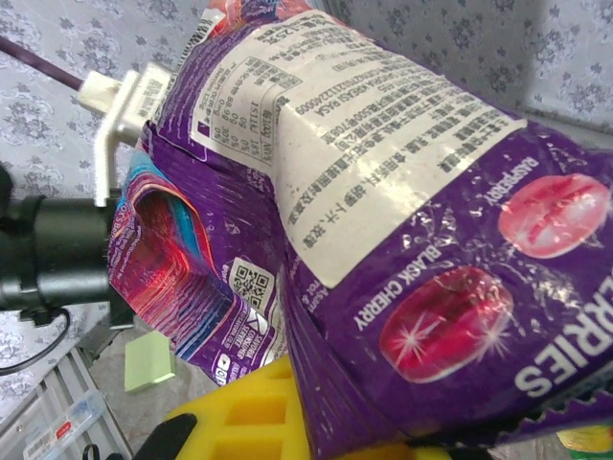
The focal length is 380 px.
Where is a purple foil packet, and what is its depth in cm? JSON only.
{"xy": [426, 227], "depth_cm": 5.3}
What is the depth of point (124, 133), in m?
0.18
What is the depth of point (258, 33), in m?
0.09
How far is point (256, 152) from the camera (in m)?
0.08
